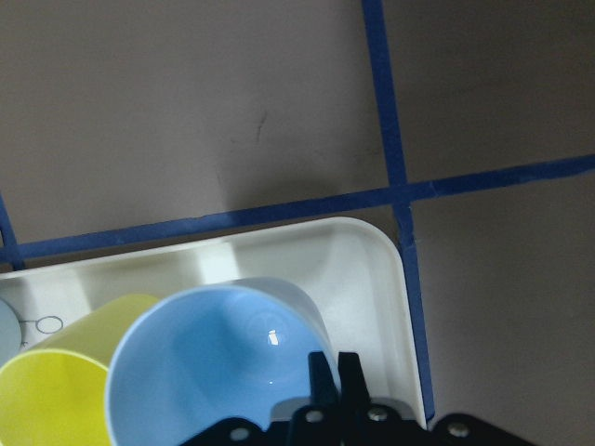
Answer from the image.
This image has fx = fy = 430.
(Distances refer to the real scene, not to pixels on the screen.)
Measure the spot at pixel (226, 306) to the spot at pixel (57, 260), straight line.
I get 12.4 cm.
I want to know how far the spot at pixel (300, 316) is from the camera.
Maybe 14.9 cm.
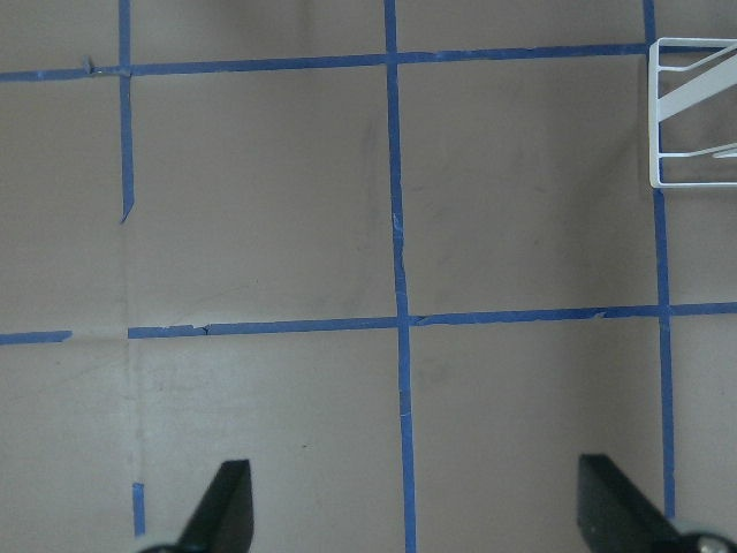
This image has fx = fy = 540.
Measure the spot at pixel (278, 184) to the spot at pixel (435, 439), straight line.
I get 27.2 cm.
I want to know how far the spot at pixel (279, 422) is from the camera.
Maybe 48.7 cm.
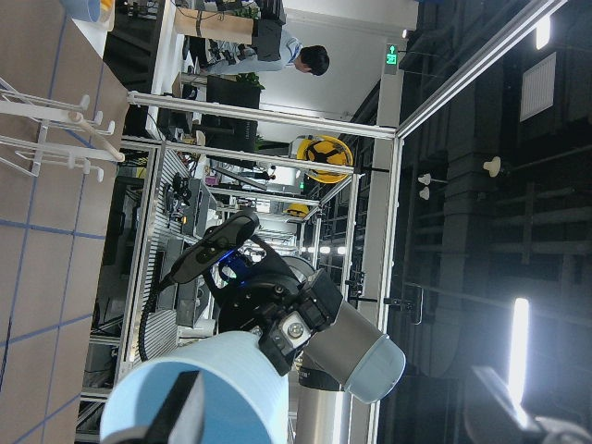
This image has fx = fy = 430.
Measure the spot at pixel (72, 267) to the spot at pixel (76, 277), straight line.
I get 4.2 cm.
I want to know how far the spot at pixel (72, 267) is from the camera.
Maybe 114.2 cm.
